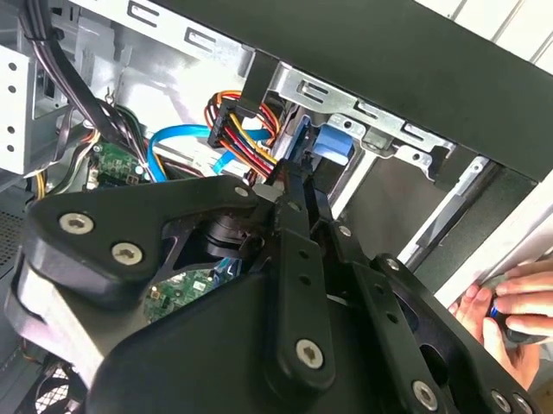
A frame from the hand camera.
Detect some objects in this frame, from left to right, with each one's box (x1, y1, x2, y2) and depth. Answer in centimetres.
1. black cable bundle: [19, 0, 119, 144], 15.4 cm
2. green circuit board: [95, 142, 145, 187], 32.6 cm
3. green circuit board: [144, 270, 214, 323], 41.0 cm
4. multicolored power cable: [204, 91, 281, 178], 16.9 cm
5. blue plastic latch: [313, 125, 353, 166], 15.7 cm

